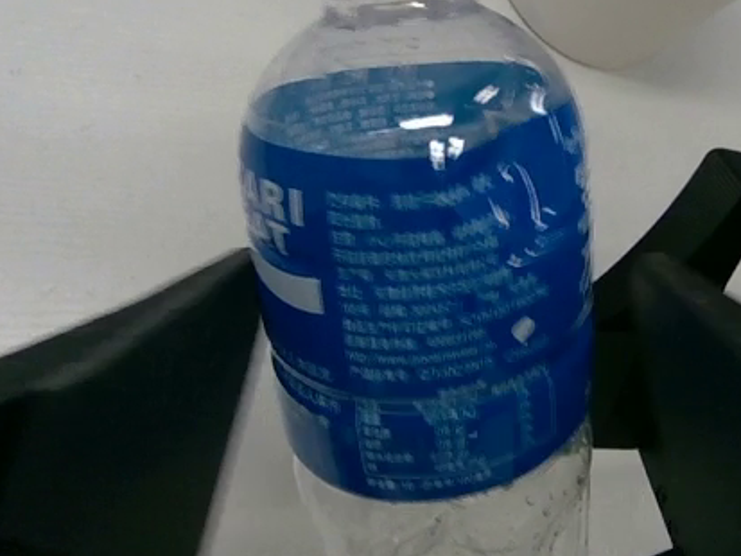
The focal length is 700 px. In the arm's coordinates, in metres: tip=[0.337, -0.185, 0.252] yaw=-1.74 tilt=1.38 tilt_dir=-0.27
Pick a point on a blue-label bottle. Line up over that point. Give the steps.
Blue-label bottle: pixel (422, 266)
Where the gripper would land: (451, 266)
Offset right in the picture ≈ -0.020 m
Offset up in the picture ≈ -0.015 m
Picture right, in the arm's axes = (cos(yaw), sin(yaw)) = (cos(-1.74), sin(-1.74)) = (-0.168, -0.986)
Picture up, in the arm's axes = (-sin(yaw), cos(yaw)) = (0.986, -0.168)
Move = offset right · picture right + offset up · picture up = -0.020 · (-0.168, -0.986) + (-0.015) · (0.986, -0.168) = (-0.011, 0.022) m
Goal = tip + move = (0.337, -0.185) + (-0.011, 0.022) = (0.326, -0.163) m
Length of the move = √((-0.011)² + 0.022²) = 0.025 m
Lined up before the move (within 0.02 m)? 0.025 ≥ 0.02, so no
